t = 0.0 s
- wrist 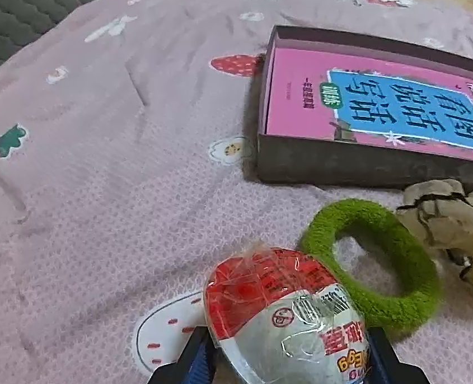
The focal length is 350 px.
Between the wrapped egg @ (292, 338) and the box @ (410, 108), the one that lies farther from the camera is the box.
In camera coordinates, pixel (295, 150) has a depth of 218 mm.
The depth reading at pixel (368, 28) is 439 mm.
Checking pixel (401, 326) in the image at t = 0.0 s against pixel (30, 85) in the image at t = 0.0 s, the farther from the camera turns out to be pixel (30, 85) in the image at t = 0.0 s.
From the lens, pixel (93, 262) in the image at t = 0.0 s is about 175 mm away.
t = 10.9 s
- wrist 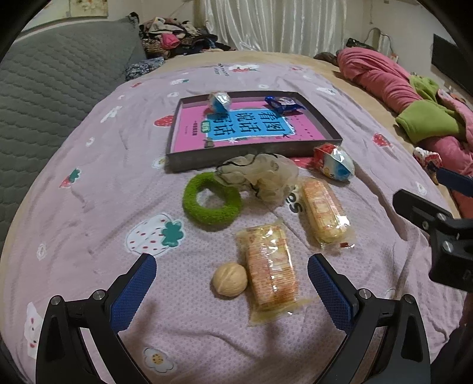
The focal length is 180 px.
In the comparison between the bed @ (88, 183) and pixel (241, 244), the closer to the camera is pixel (241, 244).
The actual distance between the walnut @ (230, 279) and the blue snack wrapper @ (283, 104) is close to 367 mm.
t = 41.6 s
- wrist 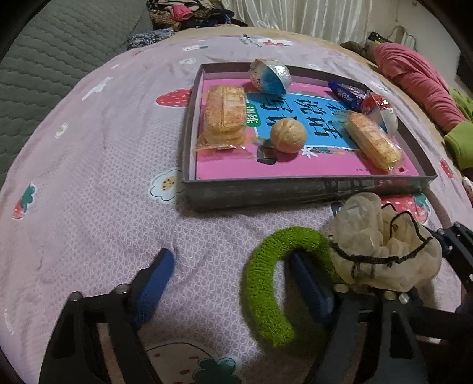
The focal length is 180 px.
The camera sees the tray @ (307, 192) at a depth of 123 mm.
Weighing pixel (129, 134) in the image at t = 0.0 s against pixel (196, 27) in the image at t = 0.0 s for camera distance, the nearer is pixel (129, 134) in the image at t = 0.0 s.
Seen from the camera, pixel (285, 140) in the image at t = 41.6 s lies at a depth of 141 mm.
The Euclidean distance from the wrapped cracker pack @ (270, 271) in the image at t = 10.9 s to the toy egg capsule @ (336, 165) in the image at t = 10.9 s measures 174 mm.
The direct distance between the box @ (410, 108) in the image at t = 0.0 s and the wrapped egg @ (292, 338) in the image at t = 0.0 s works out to 282 mm.
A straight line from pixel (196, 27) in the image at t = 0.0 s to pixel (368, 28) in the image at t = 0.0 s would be 242 mm long.
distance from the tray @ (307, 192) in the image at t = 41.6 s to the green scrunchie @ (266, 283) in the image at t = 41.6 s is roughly 69 mm
